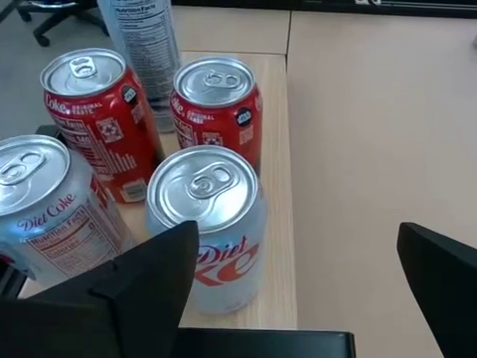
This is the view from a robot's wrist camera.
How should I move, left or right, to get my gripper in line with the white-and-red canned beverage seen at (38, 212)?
left
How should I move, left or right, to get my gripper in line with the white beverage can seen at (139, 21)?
left
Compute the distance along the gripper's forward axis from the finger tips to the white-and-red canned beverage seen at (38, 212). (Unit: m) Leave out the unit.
0.055
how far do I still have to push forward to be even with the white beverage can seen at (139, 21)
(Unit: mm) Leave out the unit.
196
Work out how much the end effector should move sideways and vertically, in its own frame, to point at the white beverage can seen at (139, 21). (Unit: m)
left 0.117 / up 0.085
